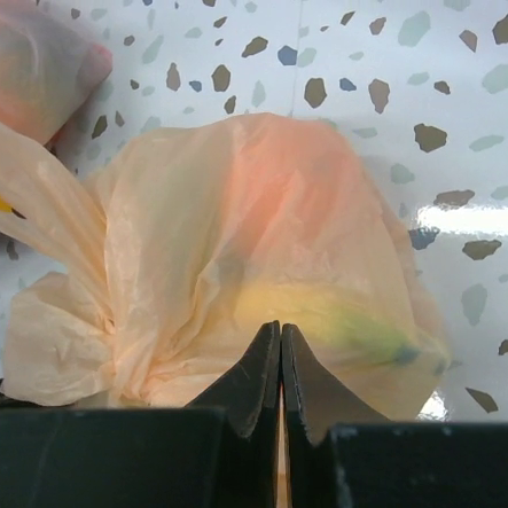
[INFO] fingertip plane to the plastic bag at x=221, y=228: 0.067 m
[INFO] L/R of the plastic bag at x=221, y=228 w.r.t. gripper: left
